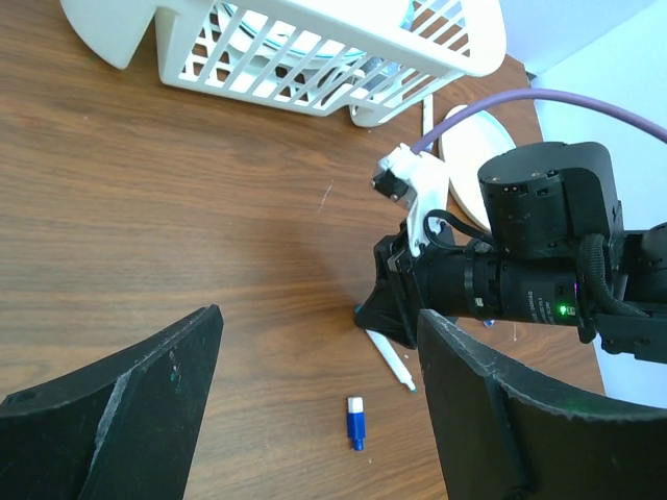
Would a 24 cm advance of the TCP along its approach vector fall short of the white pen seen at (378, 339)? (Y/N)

N

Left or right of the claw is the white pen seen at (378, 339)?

right

